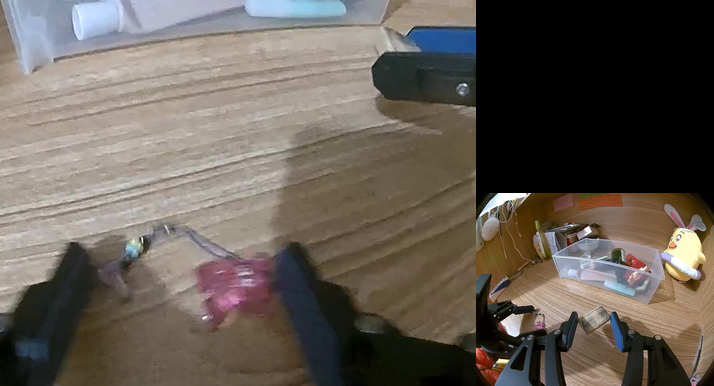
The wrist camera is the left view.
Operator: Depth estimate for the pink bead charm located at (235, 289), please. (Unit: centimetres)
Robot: The depth is 12.6 centimetres.
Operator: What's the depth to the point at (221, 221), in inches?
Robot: Approximately 5.6 inches.
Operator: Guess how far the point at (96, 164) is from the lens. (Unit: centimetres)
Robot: Its depth is about 14.9 centimetres.
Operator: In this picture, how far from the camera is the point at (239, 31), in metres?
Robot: Roughly 0.218 metres.
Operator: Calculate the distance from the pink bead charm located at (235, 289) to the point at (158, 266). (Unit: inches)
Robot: roughly 1.1 inches
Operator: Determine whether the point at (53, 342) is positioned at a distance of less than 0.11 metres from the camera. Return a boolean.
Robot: True
